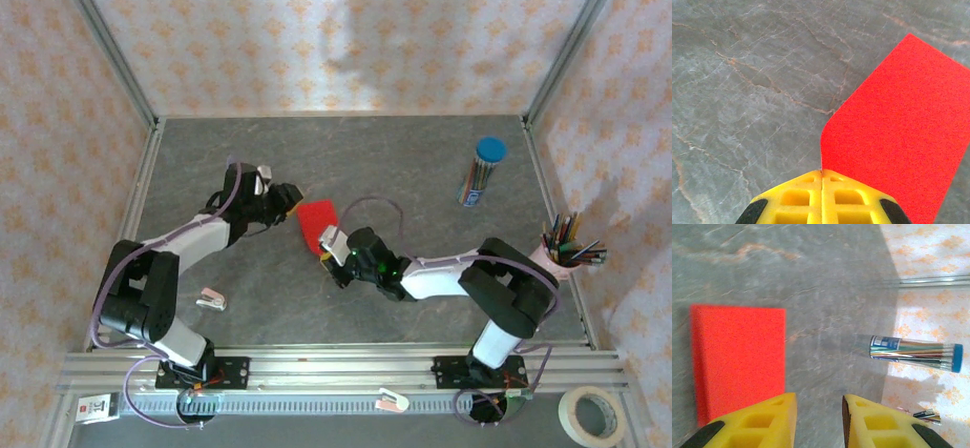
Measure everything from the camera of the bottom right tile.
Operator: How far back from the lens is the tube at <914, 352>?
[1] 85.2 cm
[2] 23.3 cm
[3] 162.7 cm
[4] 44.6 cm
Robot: 4
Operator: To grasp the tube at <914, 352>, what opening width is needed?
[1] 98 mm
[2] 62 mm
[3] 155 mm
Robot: 2
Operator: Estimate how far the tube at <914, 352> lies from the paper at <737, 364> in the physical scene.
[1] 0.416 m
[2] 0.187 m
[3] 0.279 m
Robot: 1
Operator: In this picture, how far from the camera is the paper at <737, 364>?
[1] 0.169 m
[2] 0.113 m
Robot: 1
